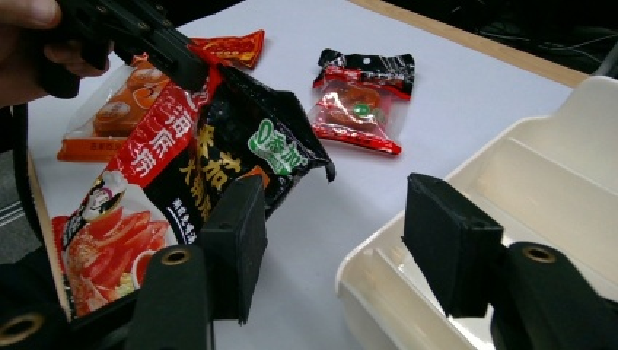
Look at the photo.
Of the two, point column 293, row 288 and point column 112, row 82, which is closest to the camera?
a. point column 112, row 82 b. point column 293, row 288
b.
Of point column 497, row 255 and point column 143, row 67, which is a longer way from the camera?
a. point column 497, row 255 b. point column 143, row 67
b.
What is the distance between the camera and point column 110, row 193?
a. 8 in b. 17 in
a.
